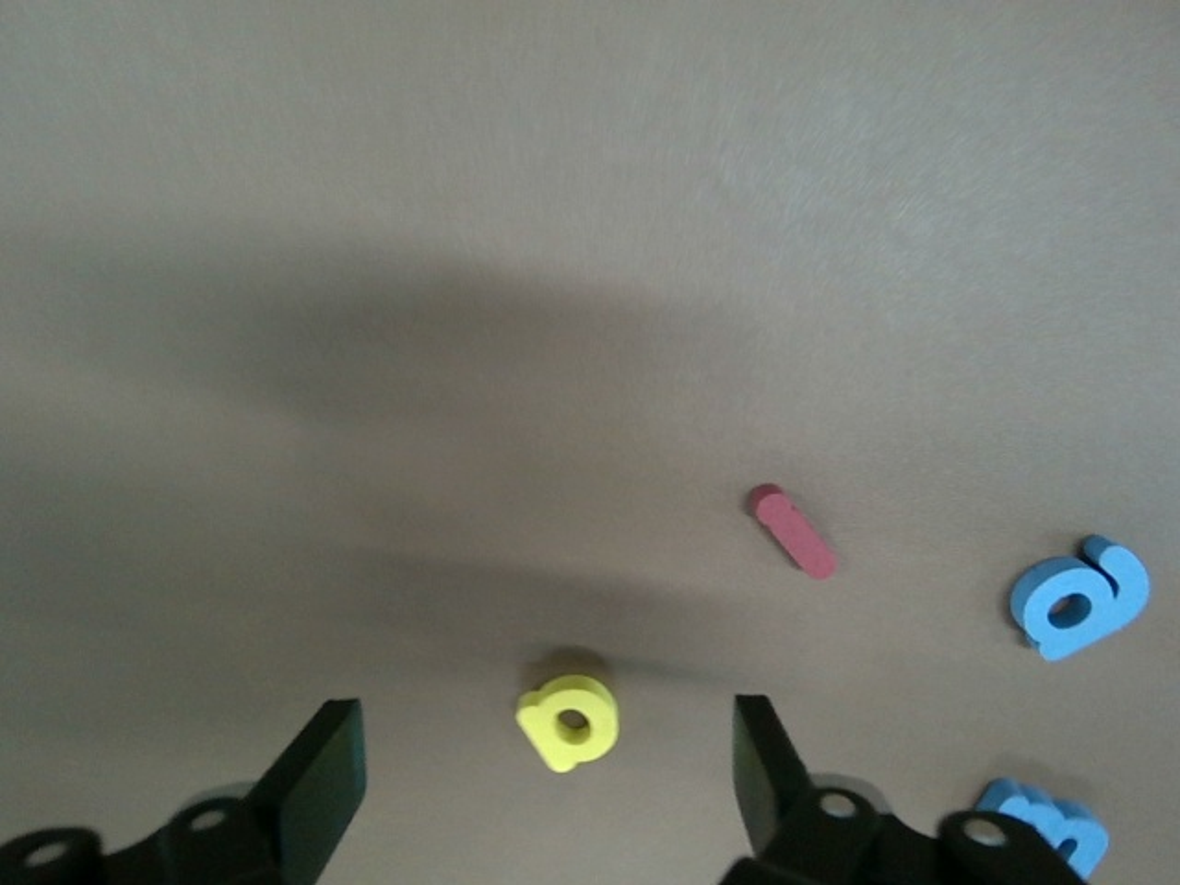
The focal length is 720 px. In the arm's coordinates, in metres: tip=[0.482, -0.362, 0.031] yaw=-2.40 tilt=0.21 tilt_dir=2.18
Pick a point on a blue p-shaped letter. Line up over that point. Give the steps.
Blue p-shaped letter: pixel (1072, 603)
Spot straight below the gripper: (562, 633)
Error right in the picture ≈ 0.138 m
Error up in the picture ≈ 0.009 m
Picture right, in the arm's axes = (cos(yaw), sin(yaw)) = (cos(-2.40), sin(-2.40)) = (-0.737, -0.675)
Picture up, in the arm's axes = (-sin(yaw), cos(yaw)) = (0.675, -0.737)
Move = error right × picture right + error up × picture up = 0.138 × (-0.737, -0.675) + 0.009 × (0.675, -0.737) = (-0.096, -0.100) m
New position = tip + move = (0.482, -0.362) + (-0.096, -0.100) = (0.386, -0.462) m
Distance to move = √((-0.096)² + (-0.100)²) = 0.139 m
Lined up before moving (within 0.02 m)? 0.139 ≥ 0.02, so no
